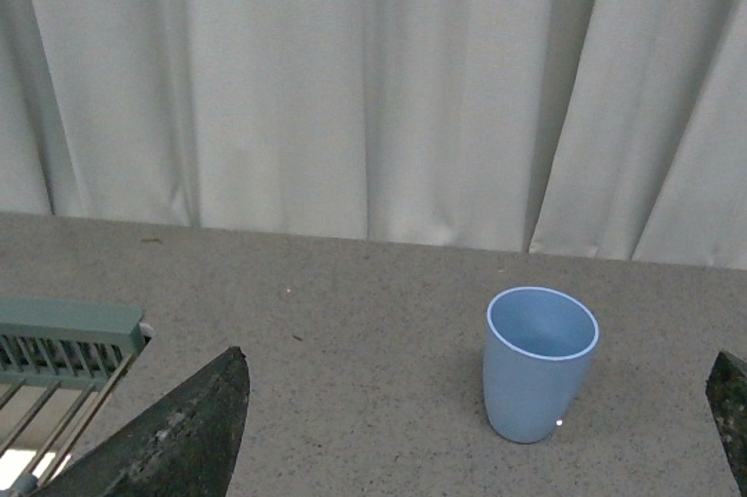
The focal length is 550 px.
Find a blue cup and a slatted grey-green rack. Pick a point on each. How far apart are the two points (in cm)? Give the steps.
Blue cup: at (540, 363), depth ~ 35.7 cm
Slatted grey-green rack: at (50, 336), depth ~ 47.8 cm
Gap across the image ~ 40.3 cm
Depth gap = 47.8 - 35.7 = 12.1 cm
Distance = sqrt(gap across the image**2 + depth gap**2) = sqrt(40.3**2 + 12.1**2) = 42.1 cm
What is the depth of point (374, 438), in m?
0.422
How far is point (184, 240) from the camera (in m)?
0.637
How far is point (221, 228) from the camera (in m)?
0.665
